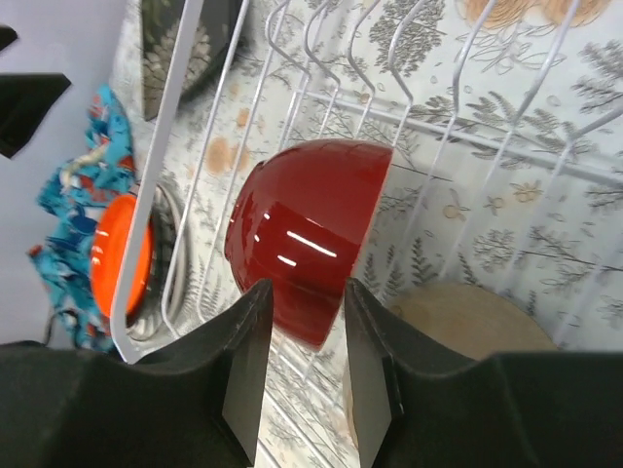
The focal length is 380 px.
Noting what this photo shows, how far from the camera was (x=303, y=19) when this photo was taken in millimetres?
326

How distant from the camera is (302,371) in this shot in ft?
1.011

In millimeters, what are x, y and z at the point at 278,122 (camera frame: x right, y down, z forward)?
(-29, -103, 341)

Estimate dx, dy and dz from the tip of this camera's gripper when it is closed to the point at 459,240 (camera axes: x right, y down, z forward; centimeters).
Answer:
(8.8, -1.8, 7.4)

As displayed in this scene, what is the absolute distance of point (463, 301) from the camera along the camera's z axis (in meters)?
0.173

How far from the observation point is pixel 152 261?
1.345 feet

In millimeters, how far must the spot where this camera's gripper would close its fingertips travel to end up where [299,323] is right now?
22

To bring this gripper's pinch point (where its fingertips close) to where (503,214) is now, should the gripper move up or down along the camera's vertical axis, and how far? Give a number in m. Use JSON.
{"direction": "up", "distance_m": 0.032}

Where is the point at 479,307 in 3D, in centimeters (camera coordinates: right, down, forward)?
(7.4, 3.1, 16.9)

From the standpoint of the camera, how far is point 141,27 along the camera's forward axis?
492 millimetres

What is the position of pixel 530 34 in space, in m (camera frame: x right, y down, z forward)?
(0.118, -0.110, 0.205)

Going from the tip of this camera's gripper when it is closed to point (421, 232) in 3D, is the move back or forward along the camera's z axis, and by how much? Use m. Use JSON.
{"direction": "forward", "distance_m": 0.094}

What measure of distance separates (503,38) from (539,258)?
125 mm

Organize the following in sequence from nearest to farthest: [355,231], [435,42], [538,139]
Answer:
[355,231] < [538,139] < [435,42]

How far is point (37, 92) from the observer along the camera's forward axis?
321 millimetres

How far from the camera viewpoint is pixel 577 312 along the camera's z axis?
185 millimetres

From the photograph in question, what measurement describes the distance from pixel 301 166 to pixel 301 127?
169 mm

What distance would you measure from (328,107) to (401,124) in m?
0.070

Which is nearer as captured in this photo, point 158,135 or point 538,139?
point 538,139

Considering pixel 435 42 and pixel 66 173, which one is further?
pixel 66 173

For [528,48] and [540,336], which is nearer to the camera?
[540,336]

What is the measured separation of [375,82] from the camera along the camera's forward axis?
27.3 centimetres

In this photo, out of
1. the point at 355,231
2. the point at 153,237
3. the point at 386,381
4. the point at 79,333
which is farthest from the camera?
the point at 79,333

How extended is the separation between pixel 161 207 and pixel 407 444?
428mm

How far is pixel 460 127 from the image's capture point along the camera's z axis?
0.751 ft

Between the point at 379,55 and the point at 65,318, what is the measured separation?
64.3 cm

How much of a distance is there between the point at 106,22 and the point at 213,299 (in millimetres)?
533
